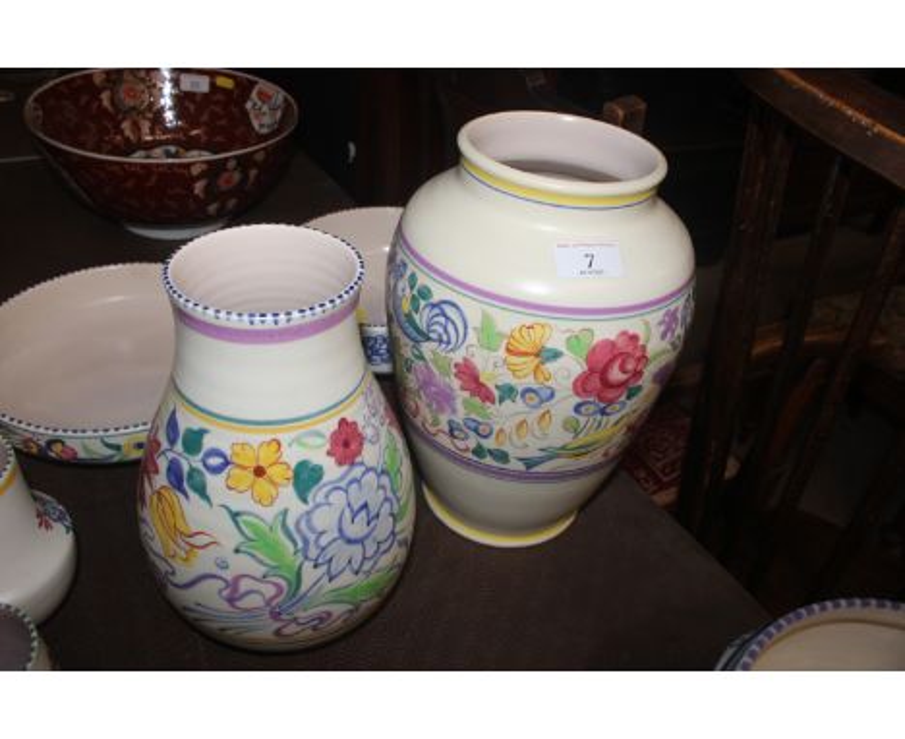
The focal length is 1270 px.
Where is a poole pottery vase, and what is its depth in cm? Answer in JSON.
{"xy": [534, 318], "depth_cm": 71.2}
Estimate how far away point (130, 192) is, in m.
1.031
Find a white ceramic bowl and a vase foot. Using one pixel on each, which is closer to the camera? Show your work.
White ceramic bowl: pixel (374, 256), depth: about 105.3 cm
Vase foot: pixel (490, 534), depth: about 85.5 cm
Compare the depths: 85.5 < 105.3
Closer: vase foot
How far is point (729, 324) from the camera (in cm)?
91.3
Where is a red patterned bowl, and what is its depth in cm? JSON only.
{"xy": [165, 144], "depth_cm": 119.0}
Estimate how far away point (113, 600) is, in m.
0.796
